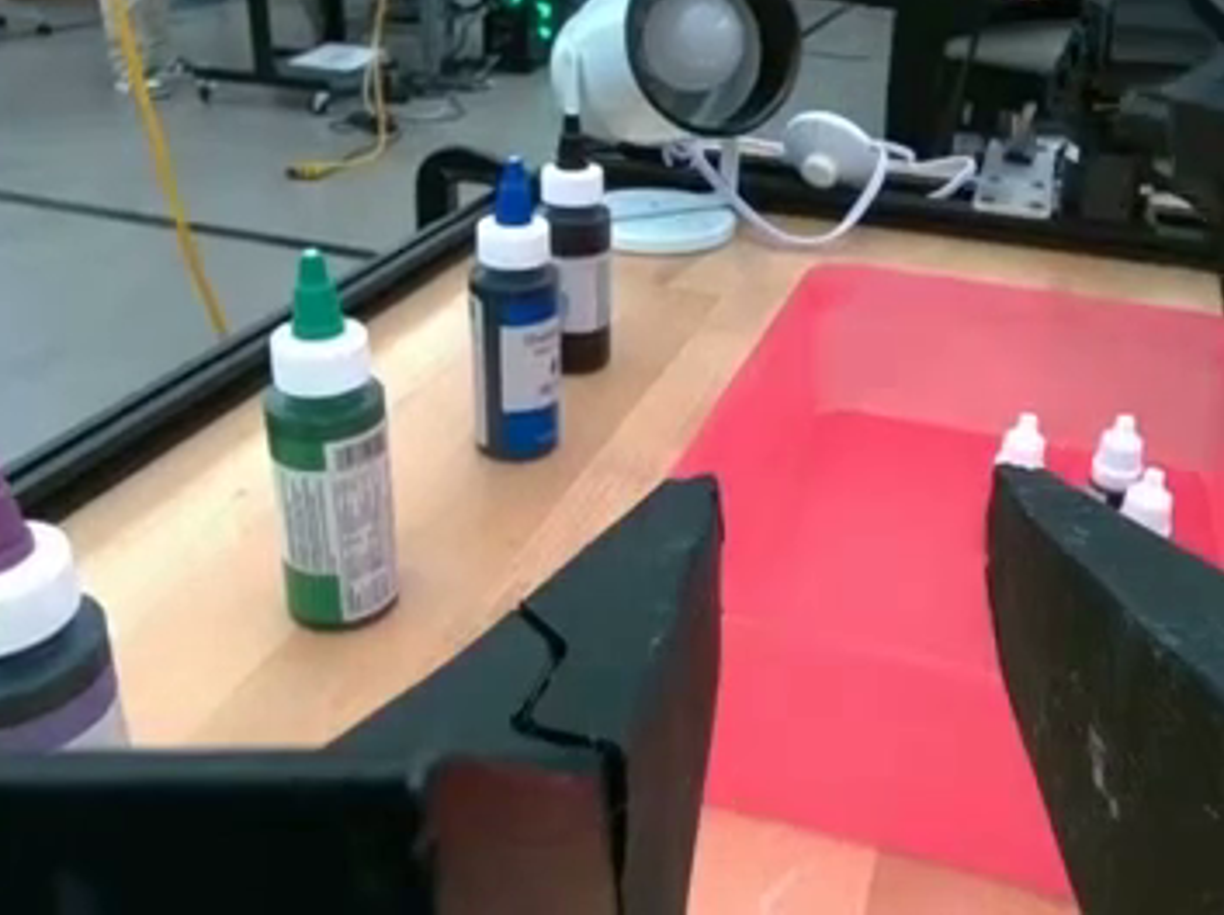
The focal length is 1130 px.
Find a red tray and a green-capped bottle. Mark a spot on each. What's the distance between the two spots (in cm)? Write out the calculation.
Red tray: at (865, 753), depth ≈ 26.0 cm
Green-capped bottle: at (327, 393), depth ≈ 31.9 cm
Gap in the image plane ≈ 16.6 cm
Depth gap = 31.9 − 26.0 = 5.9 cm
Straight-line distance = √(gap in the image plane² + depth gap²) = √(16.6² + 5.9²) = 17.6 cm
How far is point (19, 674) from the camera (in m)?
0.221
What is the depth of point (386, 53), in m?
3.639
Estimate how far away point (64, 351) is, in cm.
225.3
